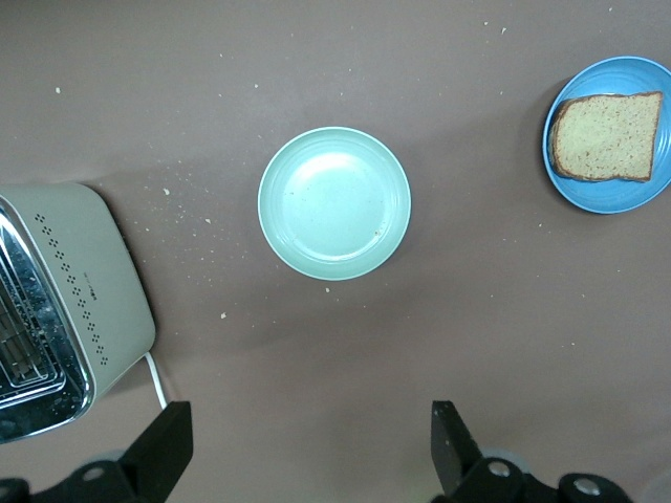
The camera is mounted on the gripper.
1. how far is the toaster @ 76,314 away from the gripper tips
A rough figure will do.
34 cm
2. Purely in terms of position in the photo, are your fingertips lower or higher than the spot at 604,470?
higher
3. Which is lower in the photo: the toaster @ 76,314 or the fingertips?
the fingertips
